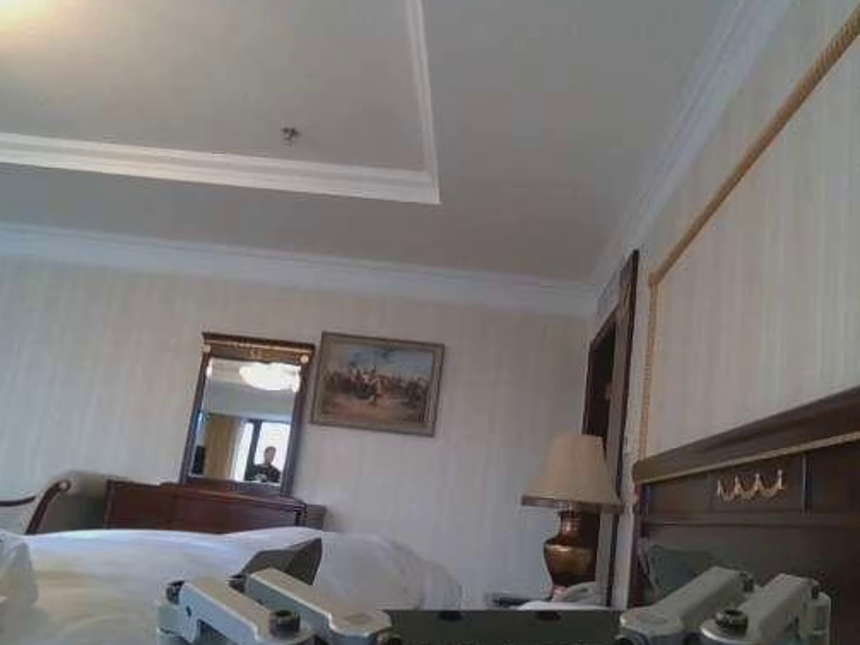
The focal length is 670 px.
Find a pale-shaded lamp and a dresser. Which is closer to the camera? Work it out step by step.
Pale-shaded lamp: pixel (573, 483), depth ≈ 275.5 cm
Dresser: pixel (168, 505), depth ≈ 373.9 cm
Compare the depths: 275.5 < 373.9
Closer to the camera: pale-shaded lamp
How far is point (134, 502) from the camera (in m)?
3.75
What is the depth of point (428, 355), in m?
4.32
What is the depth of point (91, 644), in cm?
91.3
